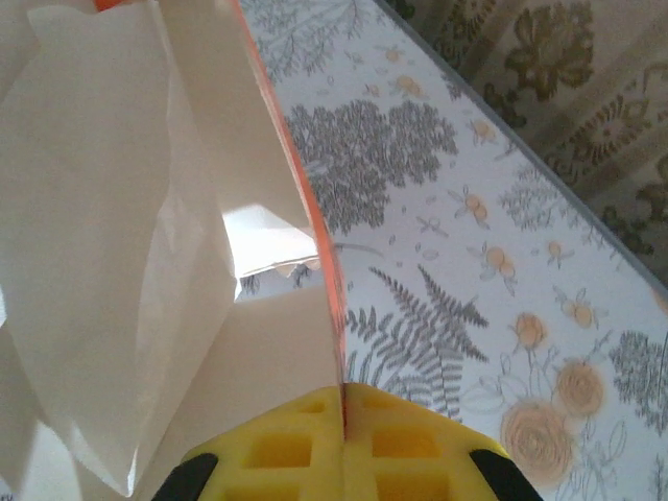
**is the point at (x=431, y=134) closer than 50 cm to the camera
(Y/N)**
Y

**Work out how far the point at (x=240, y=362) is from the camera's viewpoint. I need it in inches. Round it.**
7 in

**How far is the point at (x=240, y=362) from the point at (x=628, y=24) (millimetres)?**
298 mm

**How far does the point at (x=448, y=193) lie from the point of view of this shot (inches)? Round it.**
10 in

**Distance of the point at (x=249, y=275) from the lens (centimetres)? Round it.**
21 cm

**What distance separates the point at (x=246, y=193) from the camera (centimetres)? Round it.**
21 cm

